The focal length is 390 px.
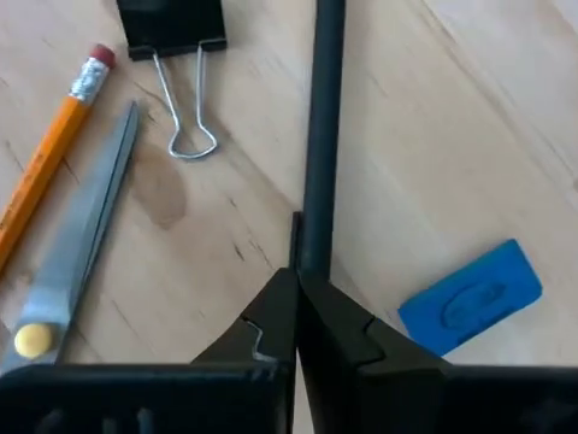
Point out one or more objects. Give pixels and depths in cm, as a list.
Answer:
- black clip [172,24]: 12.3 cm
- orange pencil [23,206]: 11.6 cm
- blue block [472,299]: 12.8 cm
- black pen [324,133]: 12.5 cm

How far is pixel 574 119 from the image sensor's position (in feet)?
0.464

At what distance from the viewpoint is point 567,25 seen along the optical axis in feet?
0.472

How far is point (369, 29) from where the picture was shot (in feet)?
0.446

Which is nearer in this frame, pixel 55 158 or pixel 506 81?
pixel 55 158

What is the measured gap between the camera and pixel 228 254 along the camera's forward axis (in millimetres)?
125

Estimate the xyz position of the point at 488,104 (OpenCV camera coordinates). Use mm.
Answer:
(69, -39, 138)

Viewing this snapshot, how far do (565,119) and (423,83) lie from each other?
0.171ft

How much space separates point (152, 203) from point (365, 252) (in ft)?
0.234

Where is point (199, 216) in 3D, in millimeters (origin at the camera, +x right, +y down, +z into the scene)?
(-29, 0, 125)

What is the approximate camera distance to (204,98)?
0.128 m

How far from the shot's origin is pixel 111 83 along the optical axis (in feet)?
0.411

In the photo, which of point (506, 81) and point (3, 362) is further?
point (506, 81)

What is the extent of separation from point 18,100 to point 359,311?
0.124 m

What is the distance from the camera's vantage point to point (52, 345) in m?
0.115

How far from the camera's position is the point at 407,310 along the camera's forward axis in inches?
4.97

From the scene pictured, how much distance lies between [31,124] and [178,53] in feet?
0.174
